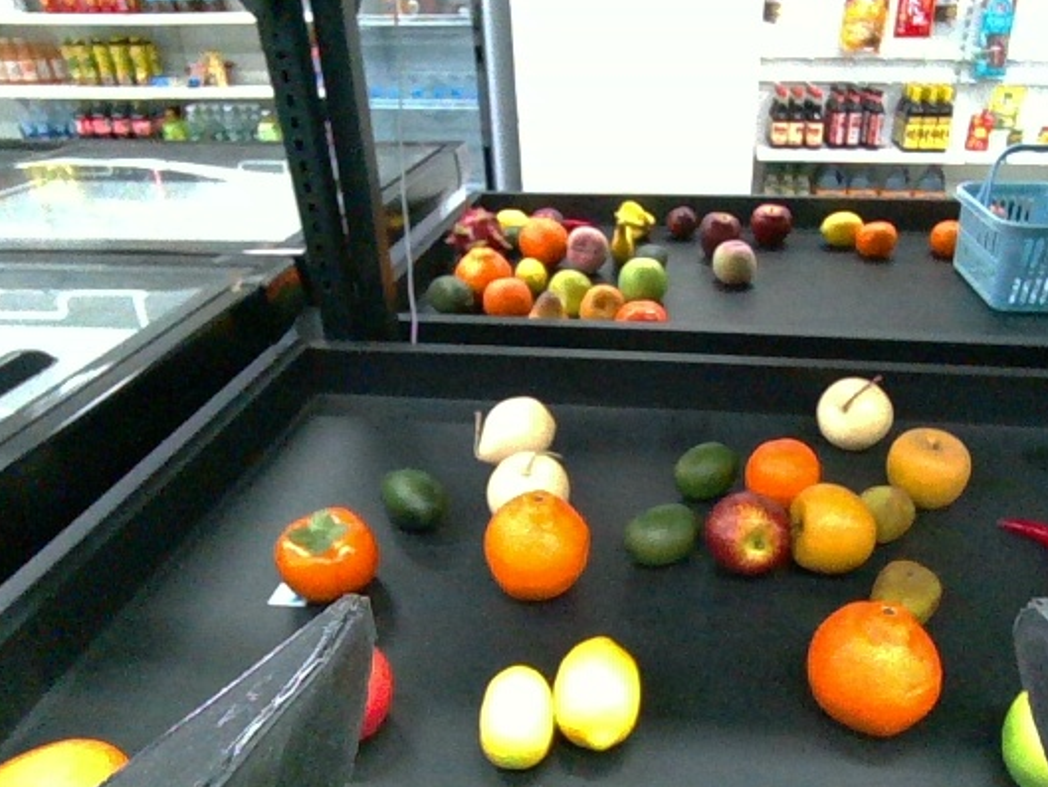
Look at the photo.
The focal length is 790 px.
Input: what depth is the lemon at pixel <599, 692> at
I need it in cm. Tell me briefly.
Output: The camera is 59.2 cm from the lemon at pixel <599, 692>.
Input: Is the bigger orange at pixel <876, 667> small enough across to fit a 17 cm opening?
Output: Yes
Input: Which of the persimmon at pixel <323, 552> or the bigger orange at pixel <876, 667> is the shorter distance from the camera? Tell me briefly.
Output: That would be the bigger orange.
